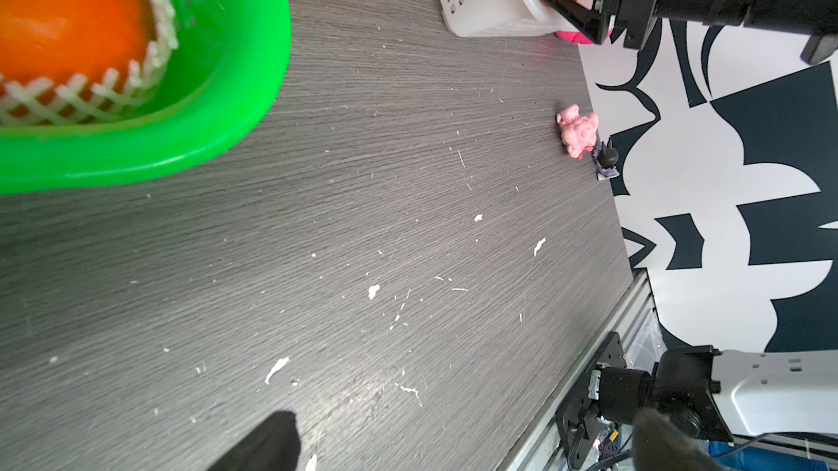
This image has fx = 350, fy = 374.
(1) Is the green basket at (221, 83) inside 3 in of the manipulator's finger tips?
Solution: No
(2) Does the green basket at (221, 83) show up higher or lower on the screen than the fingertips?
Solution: Higher
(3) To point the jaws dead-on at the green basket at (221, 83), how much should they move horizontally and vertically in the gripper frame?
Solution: 3.1 in to the left, 3.1 in up
